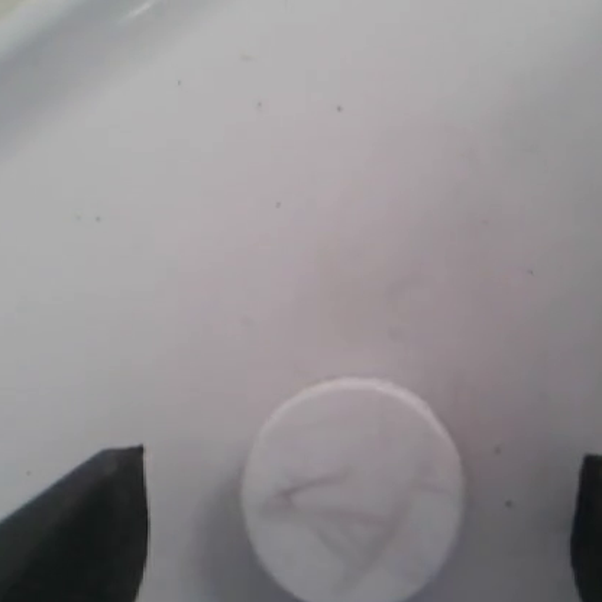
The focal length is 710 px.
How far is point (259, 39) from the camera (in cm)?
15.6
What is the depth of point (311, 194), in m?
0.15
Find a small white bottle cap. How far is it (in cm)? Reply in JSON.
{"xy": [352, 488], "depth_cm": 13.0}
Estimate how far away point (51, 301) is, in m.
0.15
